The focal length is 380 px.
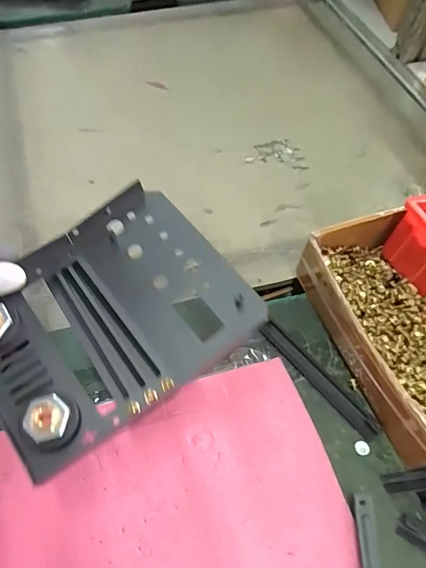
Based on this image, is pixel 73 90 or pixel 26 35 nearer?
pixel 73 90

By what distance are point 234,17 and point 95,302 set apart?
65.5 cm

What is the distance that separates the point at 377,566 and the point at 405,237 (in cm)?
27.1

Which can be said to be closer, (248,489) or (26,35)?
(248,489)

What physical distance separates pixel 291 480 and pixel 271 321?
0.467 feet

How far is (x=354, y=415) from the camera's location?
1.055 feet

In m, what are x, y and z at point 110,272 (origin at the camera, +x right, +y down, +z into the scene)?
(-0.081, -0.006, 0.291)

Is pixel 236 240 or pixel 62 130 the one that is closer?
pixel 236 240

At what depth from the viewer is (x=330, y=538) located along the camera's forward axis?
0.836 ft

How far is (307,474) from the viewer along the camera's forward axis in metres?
0.279

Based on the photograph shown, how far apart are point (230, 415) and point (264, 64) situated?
0.585 metres

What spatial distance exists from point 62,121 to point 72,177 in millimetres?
90

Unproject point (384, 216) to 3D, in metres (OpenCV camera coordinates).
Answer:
(0.156, -0.056, 0.383)

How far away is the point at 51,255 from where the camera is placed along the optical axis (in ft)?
0.955

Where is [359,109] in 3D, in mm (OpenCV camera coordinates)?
(217, -254, 660)

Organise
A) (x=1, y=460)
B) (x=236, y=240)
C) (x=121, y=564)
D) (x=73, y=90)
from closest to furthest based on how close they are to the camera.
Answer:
(x=121, y=564) → (x=1, y=460) → (x=236, y=240) → (x=73, y=90)

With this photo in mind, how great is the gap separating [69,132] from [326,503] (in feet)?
1.718

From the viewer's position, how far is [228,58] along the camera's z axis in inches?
26.78

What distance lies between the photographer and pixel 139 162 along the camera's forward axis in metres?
0.549

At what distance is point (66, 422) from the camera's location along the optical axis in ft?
0.710

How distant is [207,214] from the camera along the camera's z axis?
1.539ft

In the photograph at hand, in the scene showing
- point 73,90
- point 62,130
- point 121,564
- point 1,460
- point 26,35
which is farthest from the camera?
point 26,35

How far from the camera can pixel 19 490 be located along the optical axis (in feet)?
0.821
